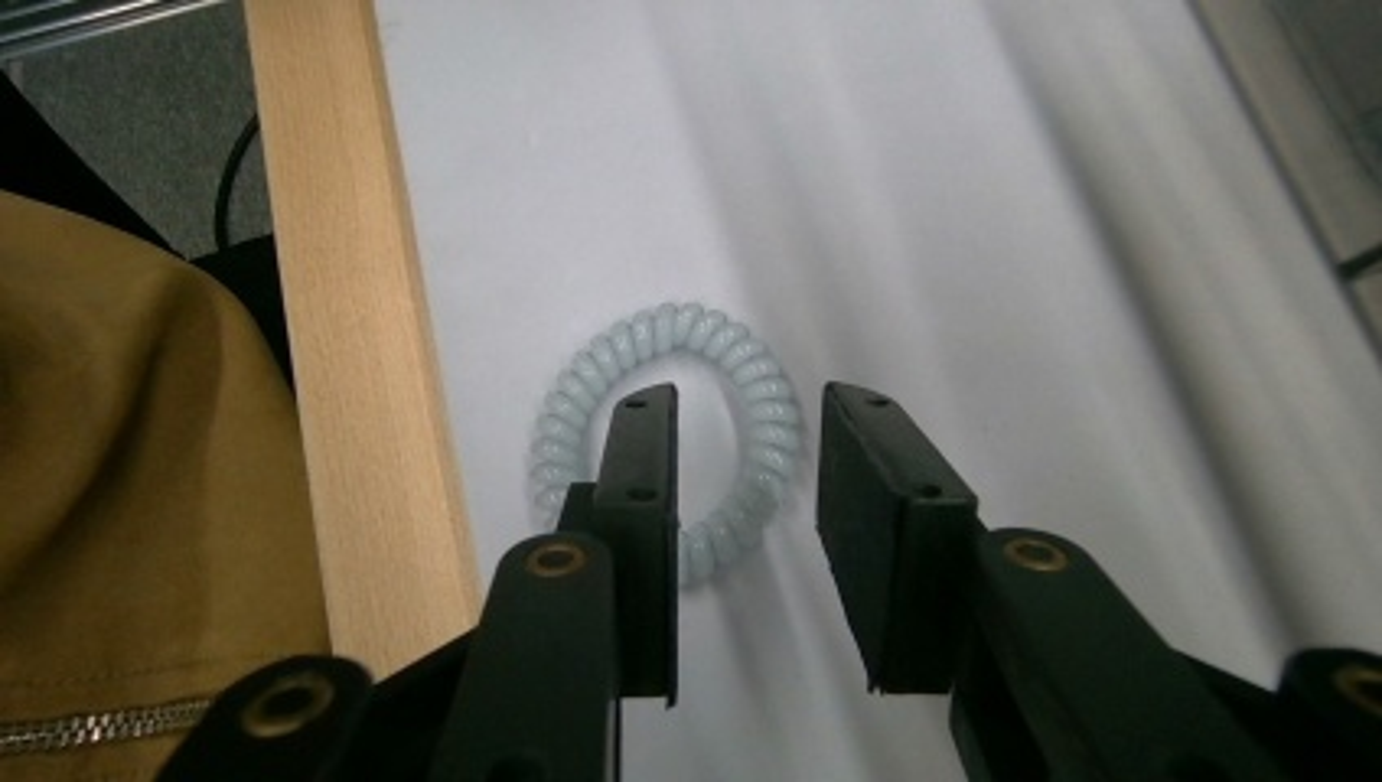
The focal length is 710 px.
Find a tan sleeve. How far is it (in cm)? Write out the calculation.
Pixel: (161, 581)
Endpoints: (162, 255), (162, 698)
Size in the image = 698 - 255 = 443 px
Actual size ≈ 11.5 cm
Distance = focal length * actual size / size in the image = 710 * 11.5 / 443 = 18.4 cm
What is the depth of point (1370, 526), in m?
0.127
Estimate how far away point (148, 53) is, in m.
1.047
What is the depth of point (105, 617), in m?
0.165
